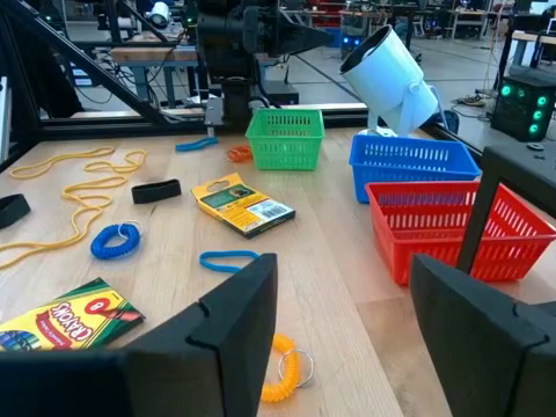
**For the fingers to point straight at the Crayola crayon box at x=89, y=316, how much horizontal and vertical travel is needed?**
I'd say 18 cm to the left and 13 cm down.

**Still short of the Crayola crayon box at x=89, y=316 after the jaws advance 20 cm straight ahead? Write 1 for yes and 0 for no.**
0

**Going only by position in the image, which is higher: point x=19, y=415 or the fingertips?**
The fingertips are higher in the image.

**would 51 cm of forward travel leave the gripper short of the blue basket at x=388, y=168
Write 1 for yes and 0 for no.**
0

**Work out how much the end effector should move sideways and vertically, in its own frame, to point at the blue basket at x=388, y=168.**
The sideways and vertical offset from the gripper's axis to the blue basket at x=388, y=168 is 8 cm to the right and 7 cm down.

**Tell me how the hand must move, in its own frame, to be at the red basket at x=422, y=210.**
The fingertips will meet the red basket at x=422, y=210 after a gripper-frame move of 11 cm to the right, 9 cm down and 29 cm forward.

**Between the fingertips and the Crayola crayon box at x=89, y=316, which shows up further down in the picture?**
The Crayola crayon box at x=89, y=316 is further down in the picture.

